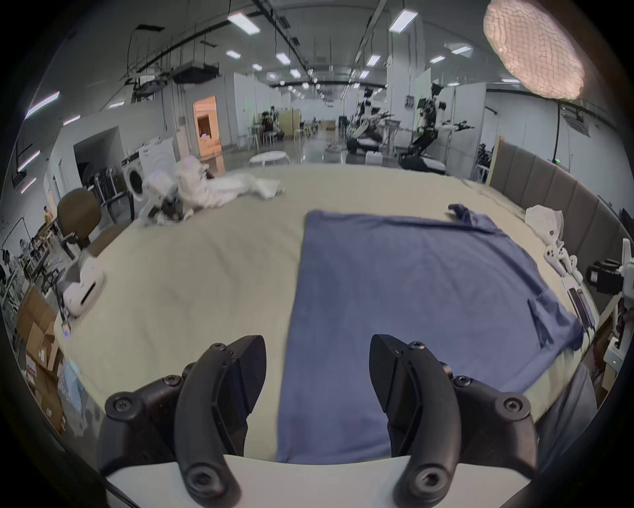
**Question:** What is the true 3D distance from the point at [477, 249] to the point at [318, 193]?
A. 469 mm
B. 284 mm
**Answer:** A

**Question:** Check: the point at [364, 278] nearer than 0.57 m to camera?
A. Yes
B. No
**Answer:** A

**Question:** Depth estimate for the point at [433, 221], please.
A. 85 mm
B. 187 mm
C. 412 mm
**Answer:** C

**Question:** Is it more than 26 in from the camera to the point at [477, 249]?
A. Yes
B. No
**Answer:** B

